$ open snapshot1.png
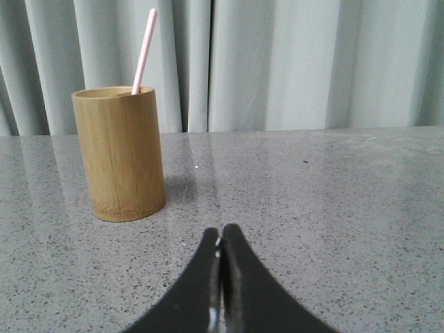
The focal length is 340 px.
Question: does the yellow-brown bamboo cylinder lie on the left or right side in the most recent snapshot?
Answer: left

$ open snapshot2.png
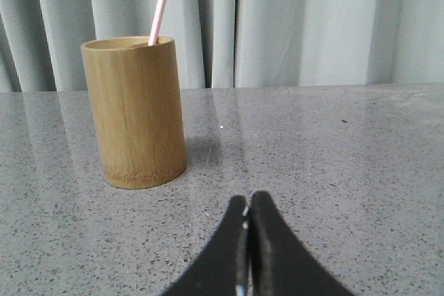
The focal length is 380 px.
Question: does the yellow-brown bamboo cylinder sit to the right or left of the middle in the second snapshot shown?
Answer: left

